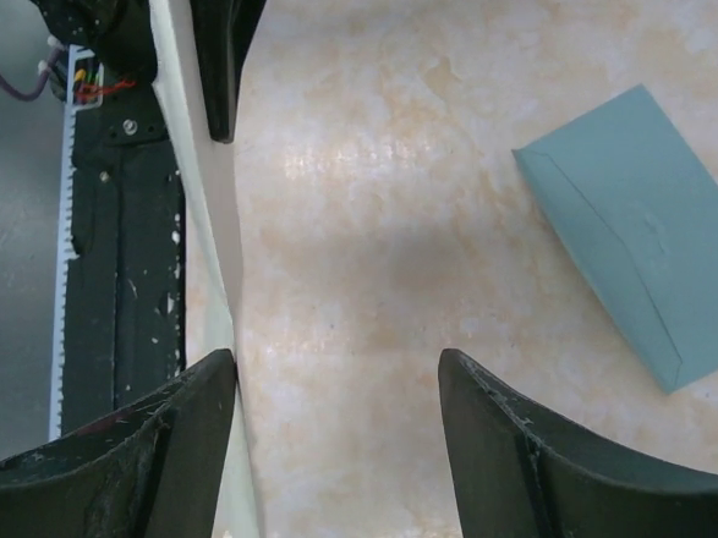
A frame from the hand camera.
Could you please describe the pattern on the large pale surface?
It has a mottled, marble-like pattern in cream and light tan.

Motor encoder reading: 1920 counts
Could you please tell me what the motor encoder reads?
The motor encoder reads 1920 counts.

Is the envelope seen at x=663, y=236 to the gripper's left or to its right?
Right.

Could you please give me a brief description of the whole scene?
The camera looks down at a cream, marbled tabletop with a flat blue-grey item, like an envelope, on the right. Two dark gripper fingers reach in from the bottom edge. On the left are a thin pale upright panel and some black mechanical equipment with wires.

How far to go forward till I'm level with the envelope seen at x=663, y=236?
About 20.9cm.

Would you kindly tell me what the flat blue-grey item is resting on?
On the pale tabletop

